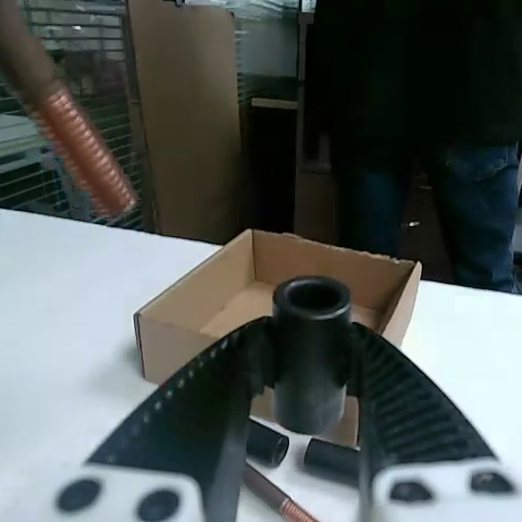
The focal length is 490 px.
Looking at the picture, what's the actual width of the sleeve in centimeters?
2 centimetres.
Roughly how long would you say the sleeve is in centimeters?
4 centimetres.
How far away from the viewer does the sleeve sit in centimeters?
12 centimetres.
